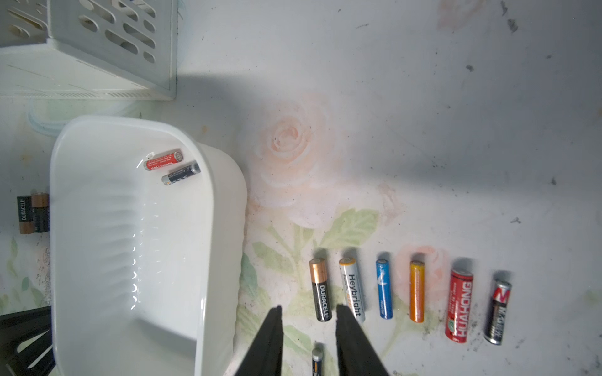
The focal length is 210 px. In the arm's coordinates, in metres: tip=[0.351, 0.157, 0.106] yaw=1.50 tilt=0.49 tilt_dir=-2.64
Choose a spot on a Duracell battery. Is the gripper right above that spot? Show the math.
Duracell battery: pixel (318, 263)
Where the gripper would land: (333, 249)
Gap right in the picture ≈ -0.010 m
Gap up in the picture ≈ -0.009 m
Picture right, in the arm's axes = (cos(yaw), sin(yaw)) = (cos(1.50), sin(1.50)) = (0.071, 0.997)
Picture up, in the arm's axes = (-sin(yaw), cos(yaw)) = (-0.997, 0.071)
Move = gap right · picture right + gap up · picture up = -0.010 · (0.071, 0.997) + (-0.009) · (-0.997, 0.071) = (0.008, -0.011) m
Target = tip + move = (0.351, 0.157) + (0.008, -0.011) = (0.359, 0.146) m
Distance to move = √(0.008² + (-0.011)²) = 0.014 m
Lined up (within 0.02 m)? 0.014 < 0.02, so yes
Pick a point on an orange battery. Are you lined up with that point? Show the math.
Orange battery: pixel (417, 267)
Where the gripper would land: (333, 249)
Gap right in the picture ≈ 0.065 m
Gap up in the picture ≈ -0.005 m
Picture right, in the arm's axes = (cos(yaw), sin(yaw)) = (cos(1.50), sin(1.50)) = (0.071, 0.997)
Picture up, in the arm's axes = (-sin(yaw), cos(yaw)) = (-0.997, 0.071)
Move = gap right · picture right + gap up · picture up = 0.065 · (0.071, 0.997) + (-0.005) · (-0.997, 0.071) = (0.010, 0.064) m
Target = tip + move = (0.351, 0.157) + (0.010, 0.064) = (0.361, 0.221) m
Distance to move = √(0.010² + 0.064²) = 0.065 m
Lined up (within 0.02 m)? 0.065 ≥ 0.02, so no
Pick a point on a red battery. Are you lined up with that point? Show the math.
Red battery: pixel (174, 157)
Where the gripper would land: (333, 249)
Gap right in the picture ≈ -0.159 m
Gap up in the picture ≈ 0.077 m
Picture right, in the arm's axes = (cos(yaw), sin(yaw)) = (cos(1.50), sin(1.50)) = (0.071, 0.997)
Picture up, in the arm's axes = (-sin(yaw), cos(yaw)) = (-0.997, 0.071)
Move = gap right · picture right + gap up · picture up = -0.159 · (0.071, 0.997) + 0.077 · (-0.997, 0.071) = (-0.088, -0.153) m
Target = tip + move = (0.351, 0.157) + (-0.088, -0.153) = (0.263, 0.004) m
Distance to move = √((-0.088)² + (-0.153)²) = 0.177 m
Lined up (within 0.02 m)? 0.177 ≥ 0.02, so no
